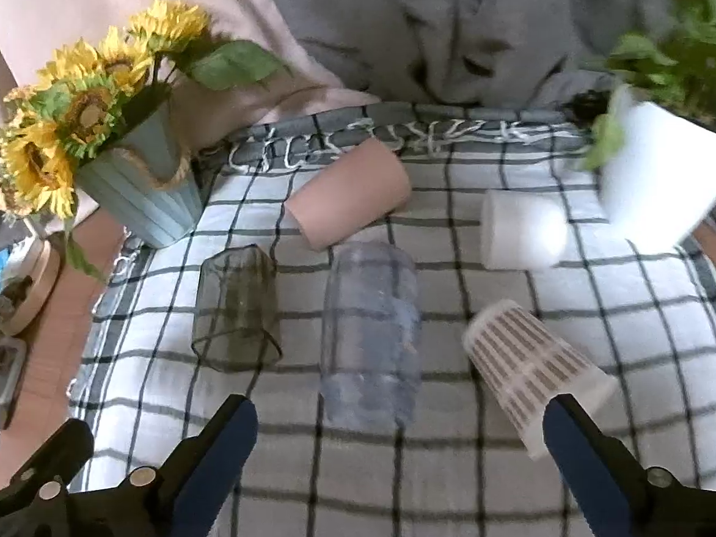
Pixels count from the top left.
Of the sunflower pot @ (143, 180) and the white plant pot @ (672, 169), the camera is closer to the white plant pot.
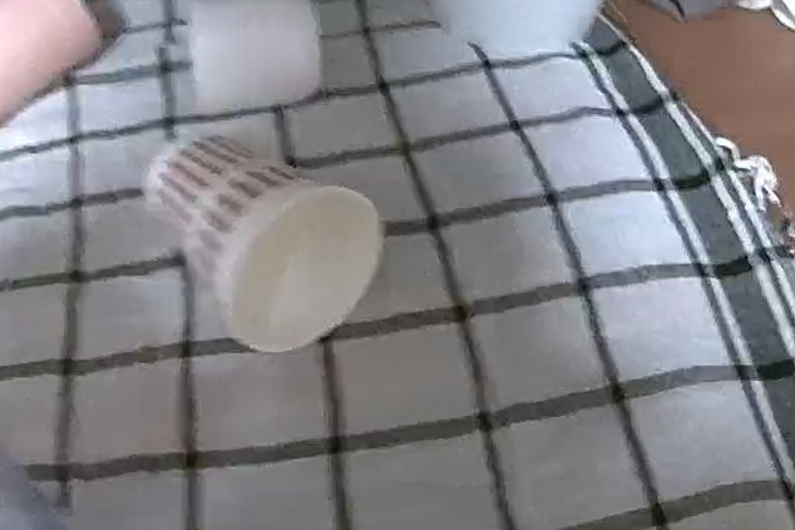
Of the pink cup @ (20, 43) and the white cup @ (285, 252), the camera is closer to the white cup.
